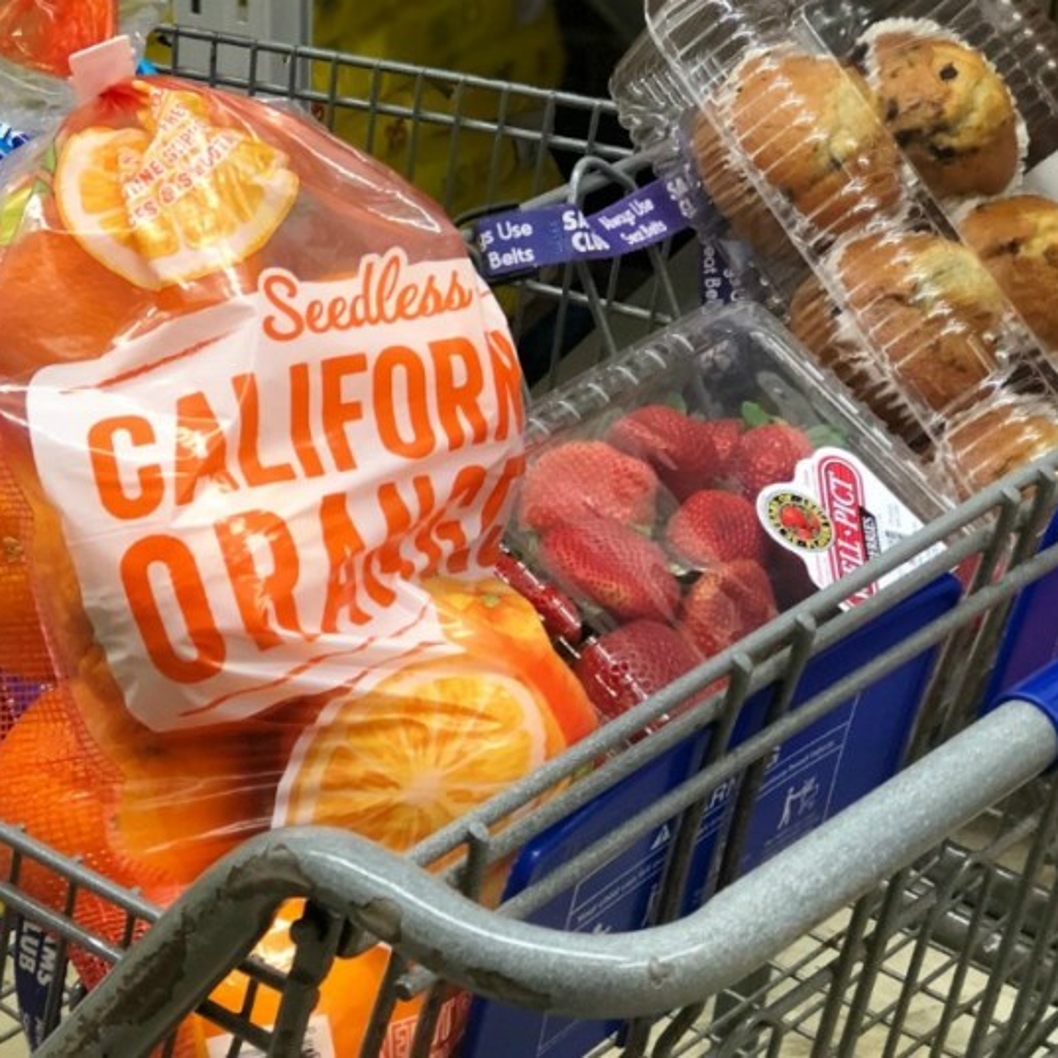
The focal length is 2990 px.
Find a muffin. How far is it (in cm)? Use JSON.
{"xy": [797, 150], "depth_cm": 137.7}
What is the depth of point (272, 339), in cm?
113.1
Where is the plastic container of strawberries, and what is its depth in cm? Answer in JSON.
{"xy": [705, 496], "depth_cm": 123.3}
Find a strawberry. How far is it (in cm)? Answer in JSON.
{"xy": [612, 569], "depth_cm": 120.3}
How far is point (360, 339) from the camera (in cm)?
115.1
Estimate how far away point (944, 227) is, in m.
1.398
